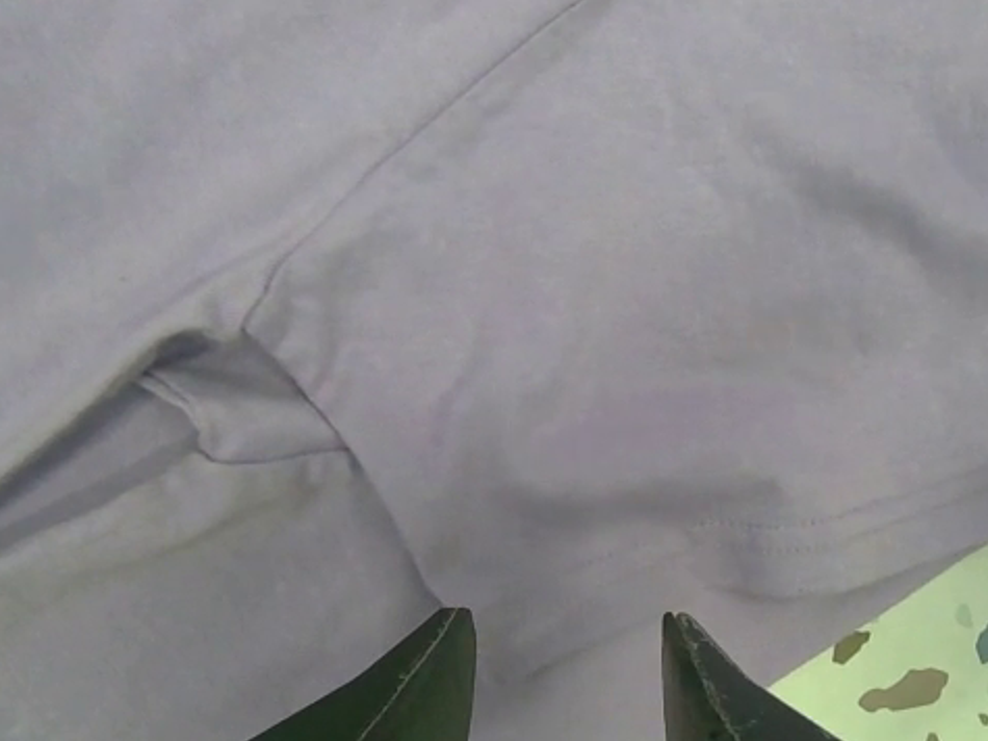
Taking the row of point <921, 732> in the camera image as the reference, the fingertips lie above it.
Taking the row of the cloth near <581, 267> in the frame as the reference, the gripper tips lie below it.
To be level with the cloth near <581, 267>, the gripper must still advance 89 millimeters.
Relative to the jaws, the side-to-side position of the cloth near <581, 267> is 2 millimeters to the right.
